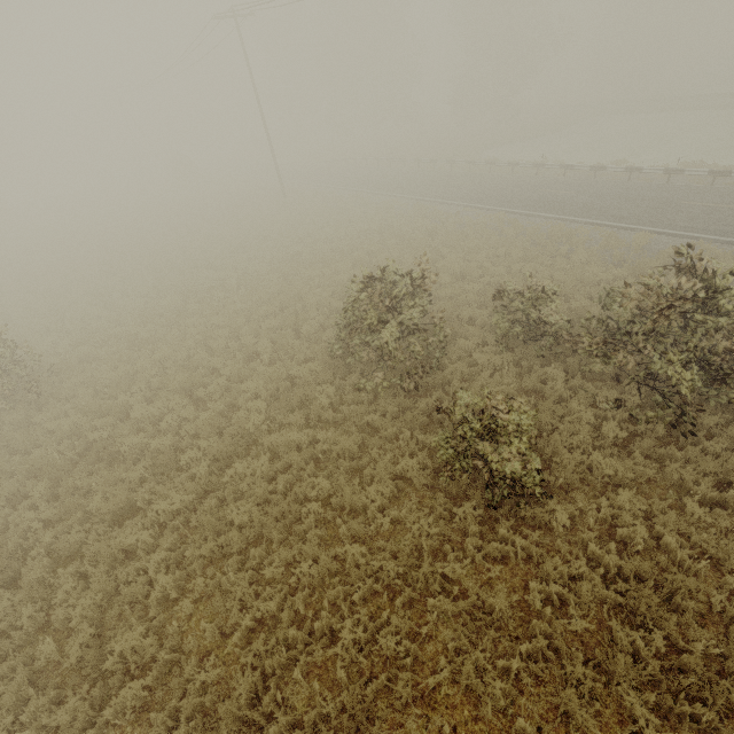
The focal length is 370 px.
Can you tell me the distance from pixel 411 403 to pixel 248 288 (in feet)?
36.8

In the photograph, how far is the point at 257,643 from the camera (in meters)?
6.13

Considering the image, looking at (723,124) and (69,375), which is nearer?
(69,375)

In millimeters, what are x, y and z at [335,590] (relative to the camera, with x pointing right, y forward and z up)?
(-547, 6367, -3870)

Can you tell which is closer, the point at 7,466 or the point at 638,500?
the point at 638,500

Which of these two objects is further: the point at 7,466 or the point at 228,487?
the point at 7,466

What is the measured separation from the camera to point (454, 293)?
13.9 meters

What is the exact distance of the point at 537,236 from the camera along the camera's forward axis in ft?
56.0

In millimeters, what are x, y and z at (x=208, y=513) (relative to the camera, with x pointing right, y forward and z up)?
(-3461, 7996, -3186)

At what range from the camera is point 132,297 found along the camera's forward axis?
1912 centimetres

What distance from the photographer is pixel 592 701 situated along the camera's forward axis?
4.96 meters

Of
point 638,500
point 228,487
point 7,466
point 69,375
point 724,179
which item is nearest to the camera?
point 638,500

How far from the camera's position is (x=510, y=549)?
253 inches

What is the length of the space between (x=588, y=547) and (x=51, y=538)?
11.0 m

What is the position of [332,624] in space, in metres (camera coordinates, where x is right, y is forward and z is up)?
(-0.58, 6.11, -4.29)

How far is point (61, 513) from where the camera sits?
8.41 metres

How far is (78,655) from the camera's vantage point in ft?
19.6

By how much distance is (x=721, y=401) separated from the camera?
7.76 m

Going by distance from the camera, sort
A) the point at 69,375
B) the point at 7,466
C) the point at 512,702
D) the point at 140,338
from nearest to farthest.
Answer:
the point at 512,702 < the point at 7,466 < the point at 69,375 < the point at 140,338

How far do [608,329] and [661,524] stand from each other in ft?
14.8

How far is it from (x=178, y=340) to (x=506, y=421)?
515 inches
